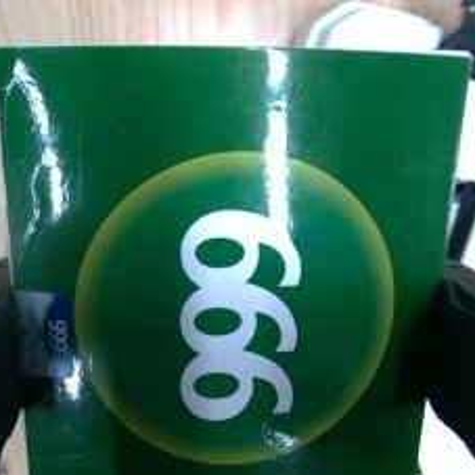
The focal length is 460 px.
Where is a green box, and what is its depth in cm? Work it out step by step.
Location: (229, 174)
Edges: (14, 272), (441, 275)
Size in the image = sqrt((441 - 14)**2 + (275 - 272)**2) = 427 px
True size ~ 7.3 cm
Distance from the camera = focal length * true size / size in the image = 460 * 7.3 / 427 = 7.9 cm
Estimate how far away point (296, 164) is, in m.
0.072
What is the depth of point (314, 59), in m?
0.068
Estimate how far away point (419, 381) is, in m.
0.083
